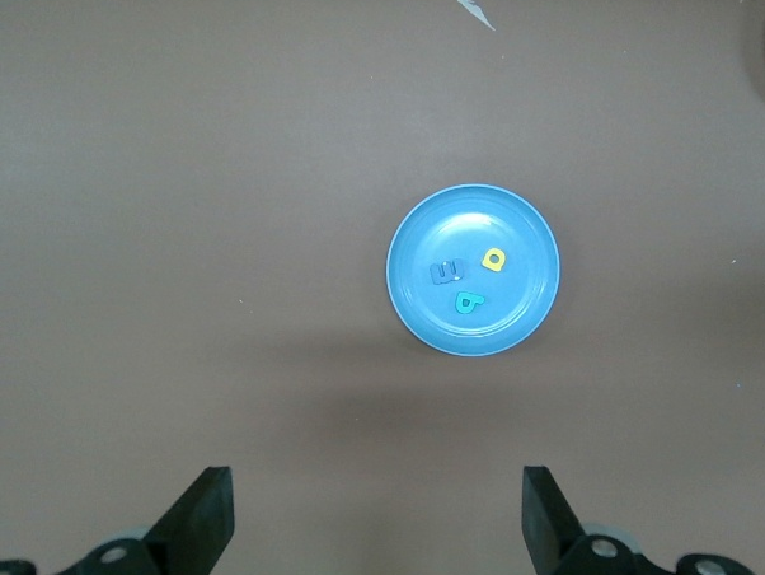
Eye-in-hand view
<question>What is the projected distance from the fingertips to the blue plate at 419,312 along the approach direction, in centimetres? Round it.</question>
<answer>42 cm.</answer>
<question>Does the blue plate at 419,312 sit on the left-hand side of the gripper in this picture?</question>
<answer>No.</answer>
